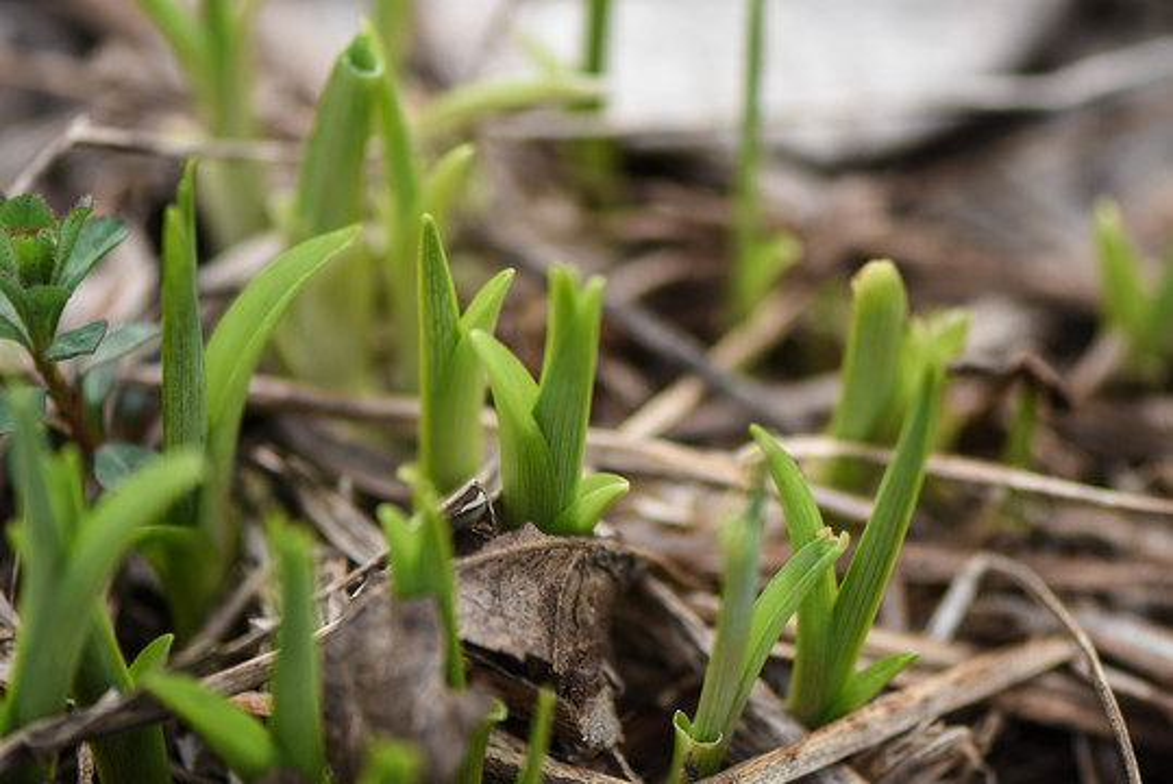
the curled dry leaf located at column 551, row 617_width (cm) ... 3.2
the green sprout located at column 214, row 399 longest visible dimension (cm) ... 8.9
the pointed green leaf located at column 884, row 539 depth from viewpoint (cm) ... 29.6
